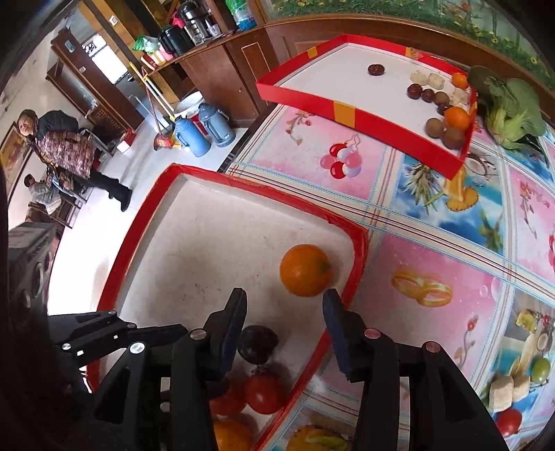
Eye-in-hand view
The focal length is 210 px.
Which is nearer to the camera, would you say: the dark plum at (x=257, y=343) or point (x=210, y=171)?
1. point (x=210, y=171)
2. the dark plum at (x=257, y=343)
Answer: 2
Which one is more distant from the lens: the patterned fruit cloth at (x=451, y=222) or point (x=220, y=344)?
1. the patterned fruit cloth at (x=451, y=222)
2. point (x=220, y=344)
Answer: 1
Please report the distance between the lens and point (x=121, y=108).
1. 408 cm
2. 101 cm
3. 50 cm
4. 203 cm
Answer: 4
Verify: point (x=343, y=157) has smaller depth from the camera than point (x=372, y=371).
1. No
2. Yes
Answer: 1
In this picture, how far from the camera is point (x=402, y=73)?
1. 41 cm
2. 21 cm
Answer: 2
